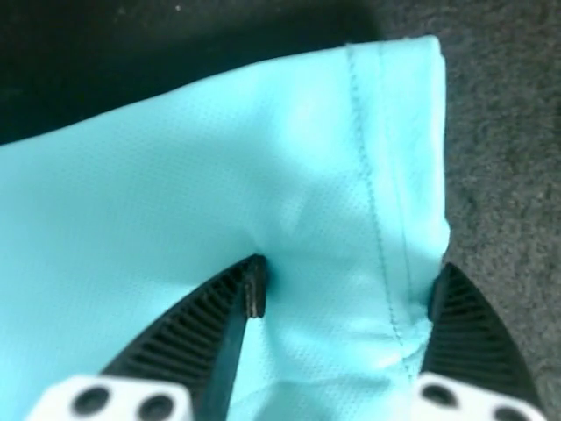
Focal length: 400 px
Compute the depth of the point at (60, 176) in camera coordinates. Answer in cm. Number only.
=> 12.7
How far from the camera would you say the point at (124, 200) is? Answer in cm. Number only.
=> 12.8
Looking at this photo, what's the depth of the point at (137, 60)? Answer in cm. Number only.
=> 12.7
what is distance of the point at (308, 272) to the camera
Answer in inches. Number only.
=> 5.0
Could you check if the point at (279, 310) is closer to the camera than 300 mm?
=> yep
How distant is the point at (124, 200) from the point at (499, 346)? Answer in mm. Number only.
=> 111
